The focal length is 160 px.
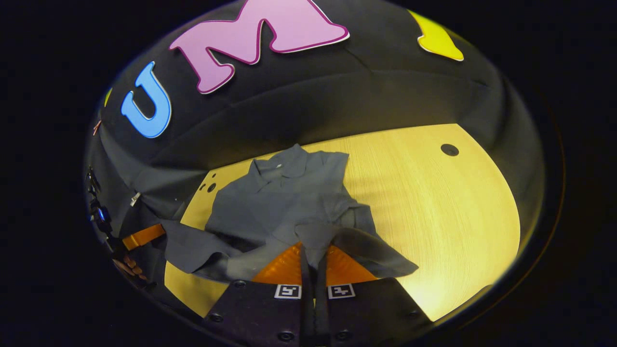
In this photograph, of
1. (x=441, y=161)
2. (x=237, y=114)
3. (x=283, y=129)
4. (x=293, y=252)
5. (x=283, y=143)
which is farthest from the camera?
(x=283, y=143)

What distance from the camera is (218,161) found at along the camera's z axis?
0.592 meters

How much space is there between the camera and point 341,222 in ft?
0.853

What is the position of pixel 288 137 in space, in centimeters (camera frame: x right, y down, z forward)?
(-6.7, -14.2, 46.2)

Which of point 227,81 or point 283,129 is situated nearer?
point 227,81

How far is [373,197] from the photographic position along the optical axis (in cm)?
29.7

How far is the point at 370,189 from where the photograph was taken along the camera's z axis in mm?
314

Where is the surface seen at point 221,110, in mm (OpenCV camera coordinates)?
(-239, -206, 331)

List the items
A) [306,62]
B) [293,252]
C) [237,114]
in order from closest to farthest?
[293,252] → [306,62] → [237,114]

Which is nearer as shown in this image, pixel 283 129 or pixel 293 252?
pixel 293 252

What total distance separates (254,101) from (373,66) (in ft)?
0.963

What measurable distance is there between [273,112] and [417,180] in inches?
15.47

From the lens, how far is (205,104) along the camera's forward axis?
30.2 cm

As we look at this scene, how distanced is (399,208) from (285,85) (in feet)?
1.232

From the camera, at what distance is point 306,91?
305mm

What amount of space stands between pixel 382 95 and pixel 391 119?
106 millimetres

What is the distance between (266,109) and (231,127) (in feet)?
0.457

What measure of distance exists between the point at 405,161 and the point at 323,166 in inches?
8.32

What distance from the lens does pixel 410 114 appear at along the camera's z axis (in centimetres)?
34.7

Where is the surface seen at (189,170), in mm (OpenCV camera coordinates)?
(-646, -43, 647)

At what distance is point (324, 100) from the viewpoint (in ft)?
1.075

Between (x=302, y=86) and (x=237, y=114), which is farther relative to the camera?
(x=237, y=114)

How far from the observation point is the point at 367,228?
0.236 meters
